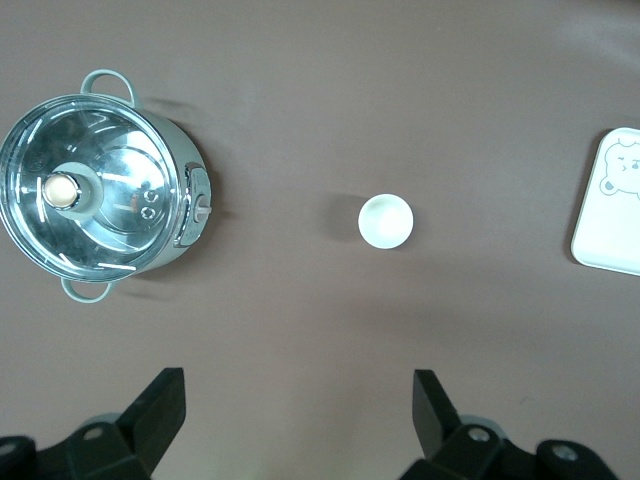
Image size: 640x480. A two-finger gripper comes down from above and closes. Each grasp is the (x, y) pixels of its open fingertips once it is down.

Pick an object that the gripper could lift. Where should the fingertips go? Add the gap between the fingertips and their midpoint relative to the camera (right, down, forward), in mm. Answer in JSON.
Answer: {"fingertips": [[369, 246], [395, 192]], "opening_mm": 90, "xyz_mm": [90, -37, 588]}

